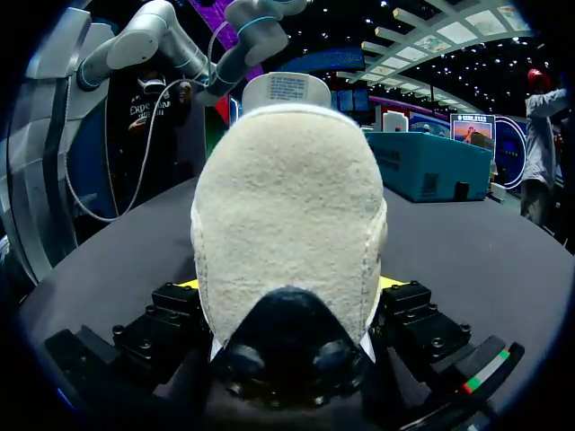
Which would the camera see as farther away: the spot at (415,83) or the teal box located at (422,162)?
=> the spot at (415,83)
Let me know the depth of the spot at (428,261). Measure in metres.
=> about 0.157 m
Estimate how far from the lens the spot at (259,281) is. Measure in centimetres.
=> about 5.5 cm
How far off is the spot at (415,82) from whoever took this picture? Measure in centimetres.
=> about 526.9 cm
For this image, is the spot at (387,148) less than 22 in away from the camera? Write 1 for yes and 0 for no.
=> 1
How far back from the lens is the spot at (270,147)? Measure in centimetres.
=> about 5.8 cm
